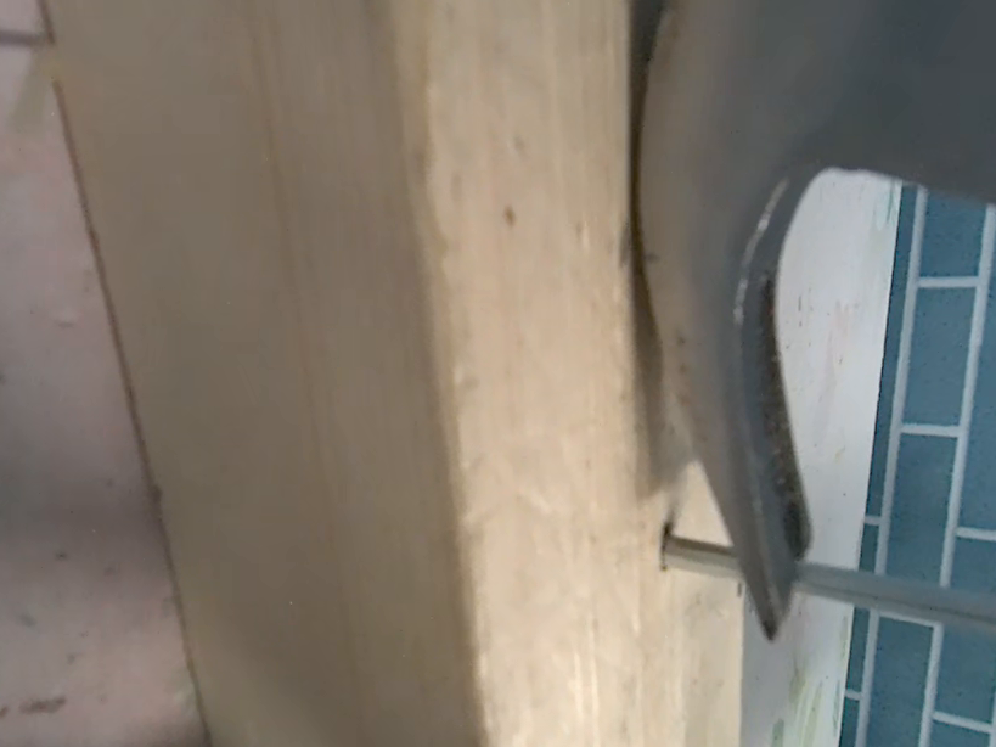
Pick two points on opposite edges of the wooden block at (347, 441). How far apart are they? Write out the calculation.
Physical size ≈ 5.2 cm
Edges: (156, 480), (653, 381)
Apparent size = √((653 − 156)² + (480 − 381)²) = 507 px
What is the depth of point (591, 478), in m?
0.079
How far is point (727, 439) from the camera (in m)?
0.086
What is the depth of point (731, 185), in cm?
7.4
